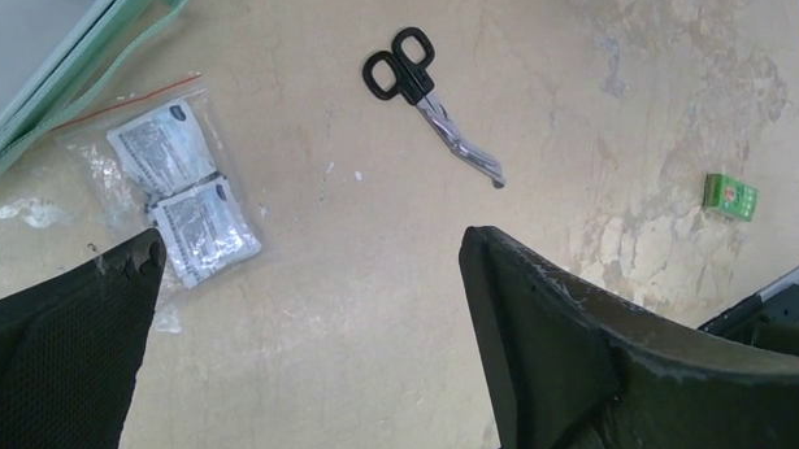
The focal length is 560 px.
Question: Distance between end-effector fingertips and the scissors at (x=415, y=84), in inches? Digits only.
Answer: 11

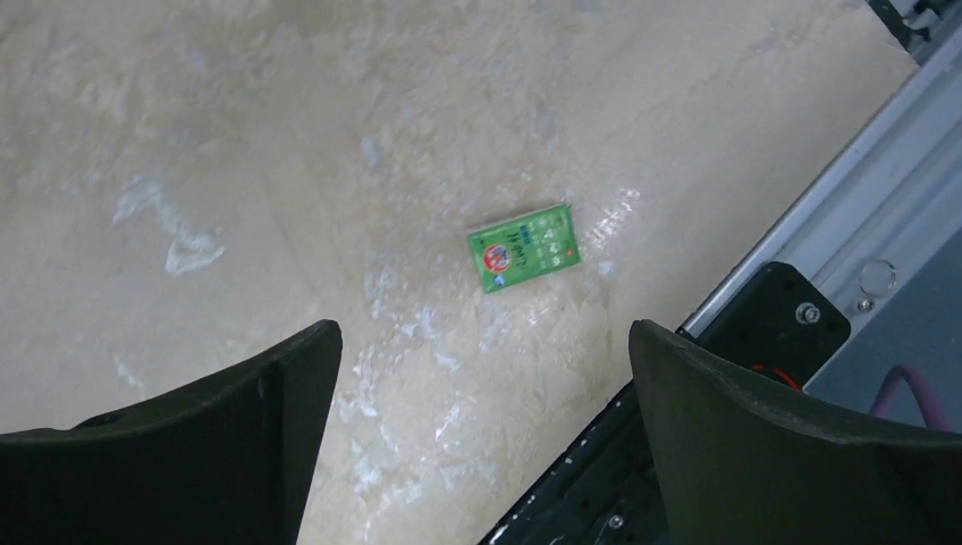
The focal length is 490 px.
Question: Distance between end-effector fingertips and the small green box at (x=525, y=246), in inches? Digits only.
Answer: 5

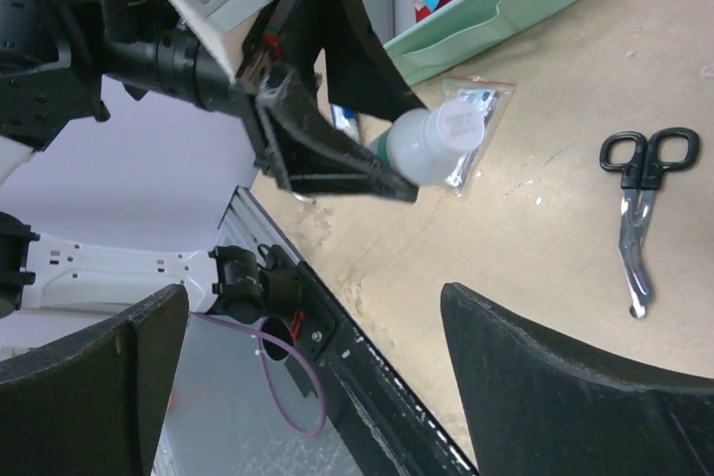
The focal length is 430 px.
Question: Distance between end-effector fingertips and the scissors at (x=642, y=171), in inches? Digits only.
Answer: 13

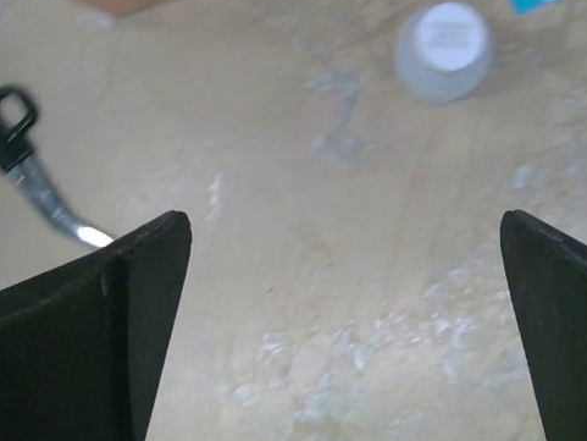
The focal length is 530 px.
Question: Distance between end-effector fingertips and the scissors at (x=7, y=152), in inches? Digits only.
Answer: 11

